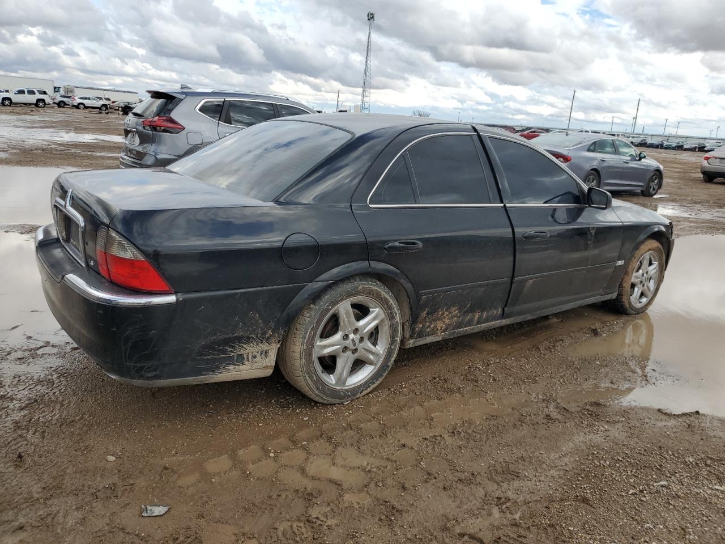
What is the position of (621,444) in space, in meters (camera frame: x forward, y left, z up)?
(2.96, -1.35, -0.90)

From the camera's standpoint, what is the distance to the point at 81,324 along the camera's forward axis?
2590 millimetres

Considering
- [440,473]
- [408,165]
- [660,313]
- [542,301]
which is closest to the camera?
[440,473]

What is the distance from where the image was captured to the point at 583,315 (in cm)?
494

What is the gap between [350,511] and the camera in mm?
2338

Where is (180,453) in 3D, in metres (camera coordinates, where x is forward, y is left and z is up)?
(2.66, 0.86, -0.85)

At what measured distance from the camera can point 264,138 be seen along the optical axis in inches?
146

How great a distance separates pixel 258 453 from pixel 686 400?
104 inches

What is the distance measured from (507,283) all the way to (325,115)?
5.57 ft

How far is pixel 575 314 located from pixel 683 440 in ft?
6.52

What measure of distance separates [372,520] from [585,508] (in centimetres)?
93

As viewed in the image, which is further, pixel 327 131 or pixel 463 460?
pixel 327 131

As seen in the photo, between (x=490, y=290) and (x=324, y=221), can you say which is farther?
(x=490, y=290)

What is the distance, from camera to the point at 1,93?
51.7 meters

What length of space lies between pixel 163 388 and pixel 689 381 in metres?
3.37

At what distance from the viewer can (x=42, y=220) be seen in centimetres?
689

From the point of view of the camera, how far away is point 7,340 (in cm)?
367

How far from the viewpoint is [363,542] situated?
217cm

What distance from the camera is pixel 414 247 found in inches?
124

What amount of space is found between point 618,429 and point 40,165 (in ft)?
42.3

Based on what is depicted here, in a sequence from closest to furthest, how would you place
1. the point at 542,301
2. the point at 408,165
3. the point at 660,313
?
the point at 408,165 < the point at 542,301 < the point at 660,313

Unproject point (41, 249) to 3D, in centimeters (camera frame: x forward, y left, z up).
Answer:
(316, 179, 13)

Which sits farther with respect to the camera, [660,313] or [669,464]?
[660,313]
